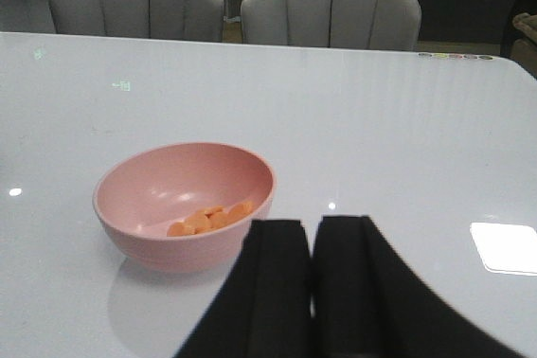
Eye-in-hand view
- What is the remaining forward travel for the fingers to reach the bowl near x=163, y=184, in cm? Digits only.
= 25.5
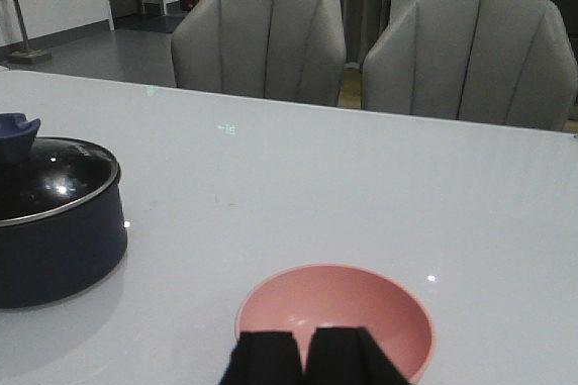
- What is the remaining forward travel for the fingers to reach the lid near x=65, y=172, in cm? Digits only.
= 33.3
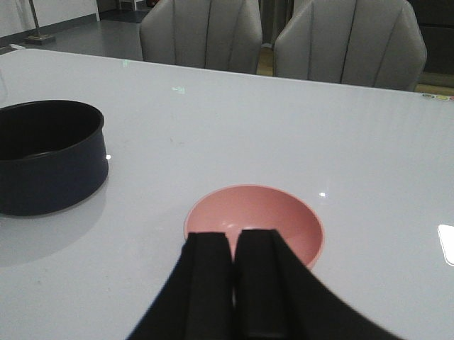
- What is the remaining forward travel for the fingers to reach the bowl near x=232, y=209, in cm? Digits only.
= 25.1
